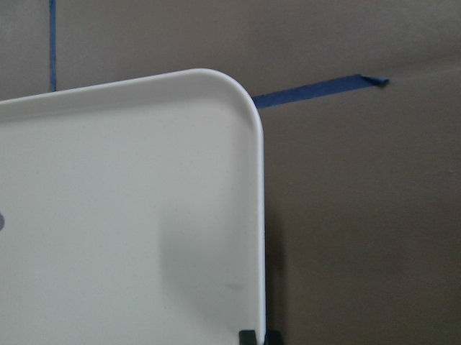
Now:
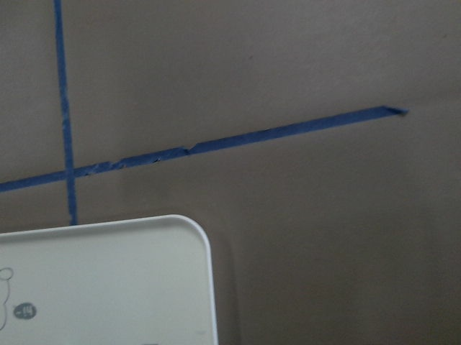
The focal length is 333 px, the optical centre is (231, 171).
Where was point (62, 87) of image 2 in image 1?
[52, 58]
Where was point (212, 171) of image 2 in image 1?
hidden
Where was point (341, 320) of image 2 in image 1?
[290, 328]
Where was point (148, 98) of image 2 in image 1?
[120, 67]
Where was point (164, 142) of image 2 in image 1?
hidden
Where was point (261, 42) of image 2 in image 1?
out of view
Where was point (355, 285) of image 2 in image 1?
[309, 290]
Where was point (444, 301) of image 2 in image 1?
[418, 327]
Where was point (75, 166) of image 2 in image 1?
hidden
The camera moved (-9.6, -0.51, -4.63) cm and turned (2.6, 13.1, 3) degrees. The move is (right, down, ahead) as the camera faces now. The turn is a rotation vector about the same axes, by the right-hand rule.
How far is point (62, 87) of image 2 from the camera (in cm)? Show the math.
Match in image 1: (52, 58)
Lens distortion: small
Without the rotation = (52, 58) rotated by (-2.6, -13.1, -3) degrees = (-65, 70)
Disparity in x = -65 - 62 = -127 px
Pixels from centre = -65 - 231 = -296 px
Depth = (focal length * move right - pixels from centre * move ahead) / disparity = (333 * (-9.6) - (-296) * (-4.63)) / (-127) = (-3196.8 - 1370.48) / (-127) = -4567.28 / (-127) = 36.0 cm
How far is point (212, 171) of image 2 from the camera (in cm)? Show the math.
Match in image 1: hidden, so can't triangulate
Depth by eye: about 31.0 cm
